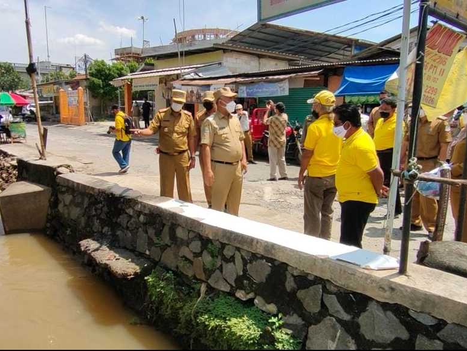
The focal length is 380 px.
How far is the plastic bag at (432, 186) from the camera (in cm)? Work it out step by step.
Edges: (444, 163), (429, 198)
Real size ≈ 29.9 cm
Size in pixels = √((444 - 429)² + (198 - 163)²) = 38 px
Distance = focal length × real size / size in pixels = 380 × 29.9 / 38 = 299.0 cm
